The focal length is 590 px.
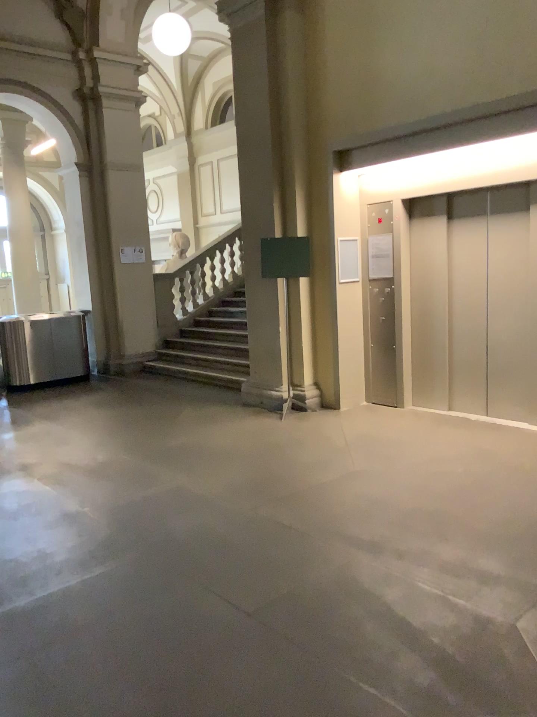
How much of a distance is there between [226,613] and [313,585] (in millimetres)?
445

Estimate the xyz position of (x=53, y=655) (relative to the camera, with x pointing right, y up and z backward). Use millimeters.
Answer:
(-862, -1225, -2389)

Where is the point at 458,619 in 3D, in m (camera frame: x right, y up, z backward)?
(0.80, -1.12, -2.49)

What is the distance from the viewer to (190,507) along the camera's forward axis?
3840mm

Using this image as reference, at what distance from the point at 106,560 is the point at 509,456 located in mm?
2987

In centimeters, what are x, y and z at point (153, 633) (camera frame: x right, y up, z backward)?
(-48, -119, -251)

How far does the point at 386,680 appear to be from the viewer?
7.09 ft

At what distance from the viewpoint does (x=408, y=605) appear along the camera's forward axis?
2.62 meters

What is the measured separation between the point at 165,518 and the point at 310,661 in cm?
161

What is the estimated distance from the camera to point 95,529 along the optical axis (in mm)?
3561

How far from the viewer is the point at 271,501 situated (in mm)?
3873

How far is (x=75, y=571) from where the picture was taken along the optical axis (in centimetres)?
307

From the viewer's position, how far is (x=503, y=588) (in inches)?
106

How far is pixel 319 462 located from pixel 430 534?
1413 millimetres

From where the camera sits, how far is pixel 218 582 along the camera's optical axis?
2.89 meters

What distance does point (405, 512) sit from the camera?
3584mm
